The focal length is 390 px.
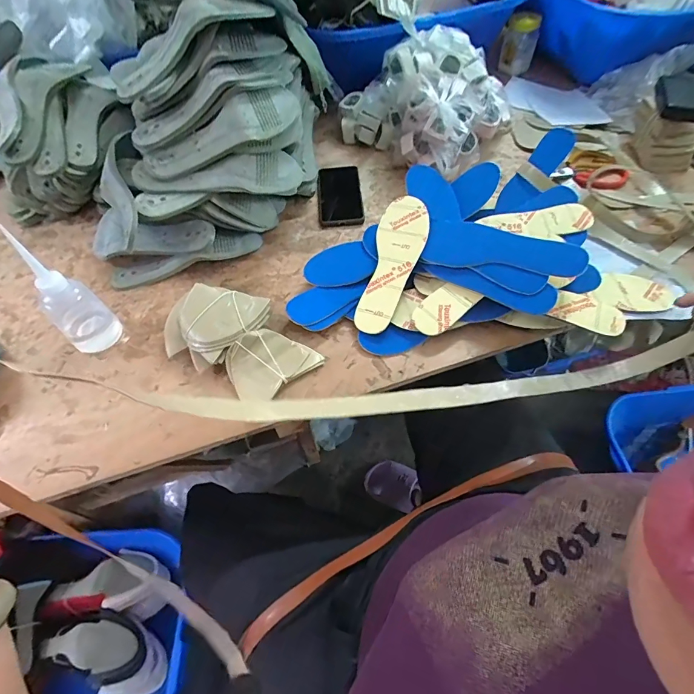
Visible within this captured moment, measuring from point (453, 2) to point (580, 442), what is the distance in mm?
1196

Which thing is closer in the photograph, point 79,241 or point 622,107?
point 79,241

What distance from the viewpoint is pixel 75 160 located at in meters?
0.62

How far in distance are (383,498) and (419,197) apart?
2.673ft

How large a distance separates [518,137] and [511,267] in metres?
0.45

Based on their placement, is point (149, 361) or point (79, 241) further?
point (79, 241)

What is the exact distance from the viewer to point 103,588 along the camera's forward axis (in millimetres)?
863

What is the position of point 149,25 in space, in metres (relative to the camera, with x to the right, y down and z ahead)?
(-0.361, -0.590, 0.718)

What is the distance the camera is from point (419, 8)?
83.4cm

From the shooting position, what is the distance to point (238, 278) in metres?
0.62

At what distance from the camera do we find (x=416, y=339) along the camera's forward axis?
0.53 m

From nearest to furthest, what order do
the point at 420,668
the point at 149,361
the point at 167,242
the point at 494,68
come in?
the point at 420,668 < the point at 149,361 < the point at 167,242 < the point at 494,68

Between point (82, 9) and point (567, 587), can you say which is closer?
point (567, 587)

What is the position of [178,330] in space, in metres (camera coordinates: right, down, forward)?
(-0.225, -0.021, 0.523)

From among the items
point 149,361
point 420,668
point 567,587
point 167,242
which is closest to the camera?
point 420,668

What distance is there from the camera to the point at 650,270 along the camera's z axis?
583 millimetres

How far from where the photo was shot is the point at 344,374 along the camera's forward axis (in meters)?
0.51

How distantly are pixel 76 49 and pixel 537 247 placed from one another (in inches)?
33.00

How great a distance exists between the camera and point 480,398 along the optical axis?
1.513 feet

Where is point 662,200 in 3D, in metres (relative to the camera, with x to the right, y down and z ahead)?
(0.531, -0.247, 0.660)

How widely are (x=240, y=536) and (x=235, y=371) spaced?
273 mm

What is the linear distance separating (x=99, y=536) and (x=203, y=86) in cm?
95.5

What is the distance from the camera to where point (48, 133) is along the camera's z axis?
0.61 metres
